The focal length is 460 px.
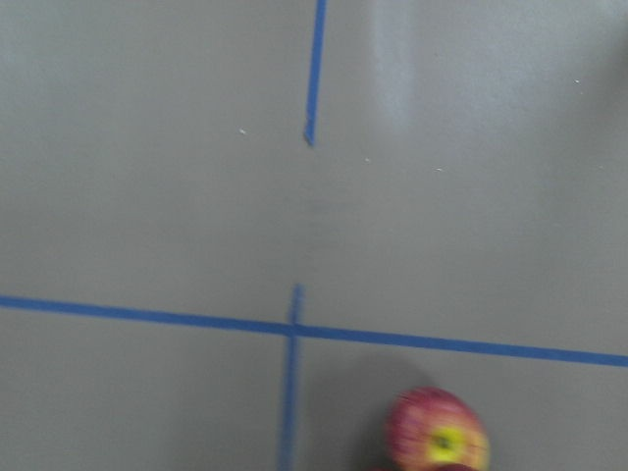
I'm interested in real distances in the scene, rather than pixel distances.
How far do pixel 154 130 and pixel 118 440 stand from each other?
270 millimetres

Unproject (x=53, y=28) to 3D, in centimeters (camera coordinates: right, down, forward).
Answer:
(-25.3, -20.2, 43.9)

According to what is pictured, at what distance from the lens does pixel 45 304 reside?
38.9cm

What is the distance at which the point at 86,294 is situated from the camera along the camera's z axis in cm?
39.2

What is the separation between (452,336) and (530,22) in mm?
328

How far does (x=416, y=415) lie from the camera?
0.331m

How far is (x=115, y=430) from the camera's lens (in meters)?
0.371

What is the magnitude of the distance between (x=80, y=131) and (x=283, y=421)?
0.317 m

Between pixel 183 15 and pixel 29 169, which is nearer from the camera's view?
pixel 29 169

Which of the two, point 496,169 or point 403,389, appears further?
point 496,169

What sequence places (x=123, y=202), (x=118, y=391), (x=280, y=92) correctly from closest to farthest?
(x=118, y=391) → (x=123, y=202) → (x=280, y=92)

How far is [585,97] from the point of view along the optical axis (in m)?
0.449

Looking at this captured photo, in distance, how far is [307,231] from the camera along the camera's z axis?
411 mm

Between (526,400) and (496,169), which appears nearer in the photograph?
(526,400)

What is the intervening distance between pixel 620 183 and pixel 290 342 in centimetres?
34.5

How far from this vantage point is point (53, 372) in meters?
0.379

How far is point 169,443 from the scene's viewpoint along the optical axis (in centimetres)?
37.1

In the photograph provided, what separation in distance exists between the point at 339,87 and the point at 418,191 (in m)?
0.127

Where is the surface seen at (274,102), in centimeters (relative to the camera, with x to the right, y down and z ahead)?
(-3.8, -12.8, 43.3)

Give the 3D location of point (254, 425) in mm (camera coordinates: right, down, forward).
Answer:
(-49, 155, 376)

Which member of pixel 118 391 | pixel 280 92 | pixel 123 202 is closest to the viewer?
pixel 118 391

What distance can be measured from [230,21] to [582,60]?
355 mm

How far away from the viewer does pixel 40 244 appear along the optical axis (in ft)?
1.310
